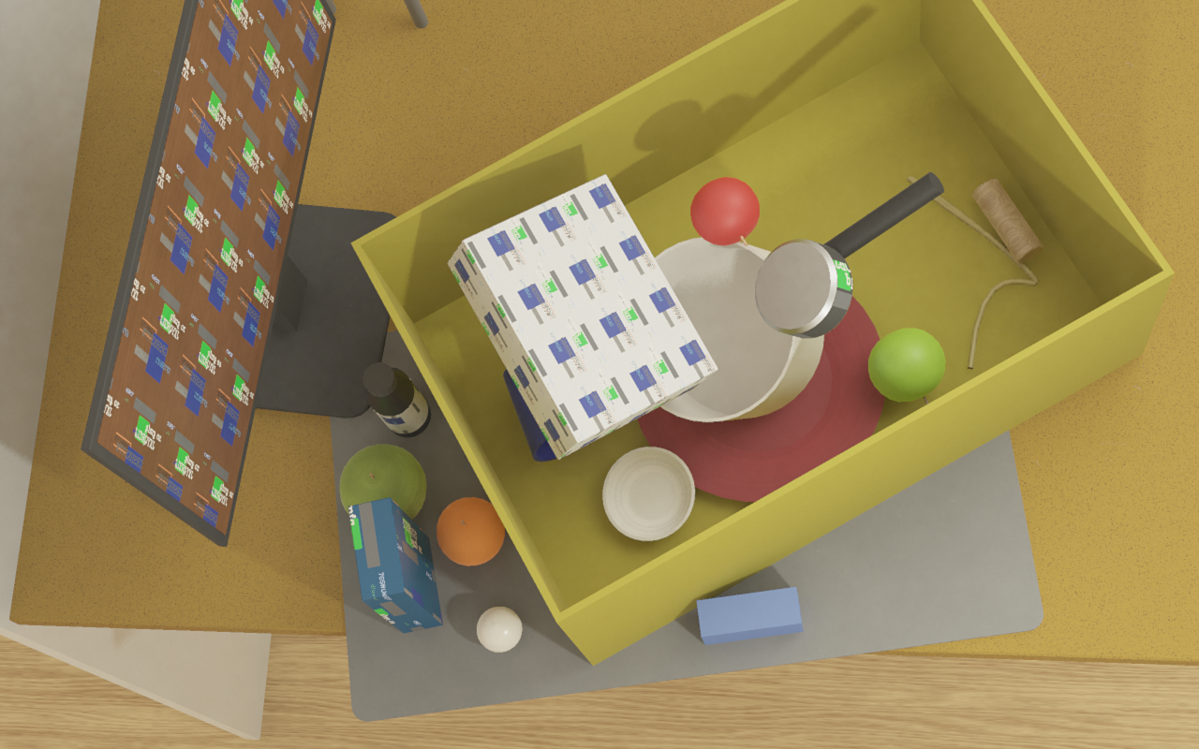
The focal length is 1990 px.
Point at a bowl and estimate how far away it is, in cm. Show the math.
Location: (648, 493)
Opposite edges: (634, 450), (663, 537)
Span in the image = √((663 − 634)² + (537 − 450)²) = 92 px
Actual span ≈ 8.7 cm
Distance = focal length × actual span / span in the image = 1990 × 8.7 / 92 = 188.2 cm
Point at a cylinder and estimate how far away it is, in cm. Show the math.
Location: (1007, 221)
Opposite edges: (982, 183), (1032, 258)
Span in the image = √((1032 − 982)² + (258 − 183)²) = 90 px
Actual span ≈ 8.8 cm
Distance = focal length × actual span / span in the image = 1990 × 8.8 / 90 = 194.6 cm
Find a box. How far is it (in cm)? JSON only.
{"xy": [394, 565], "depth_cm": 175.7}
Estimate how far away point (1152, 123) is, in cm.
196.2
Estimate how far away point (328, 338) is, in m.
2.00
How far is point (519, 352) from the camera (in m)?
1.75
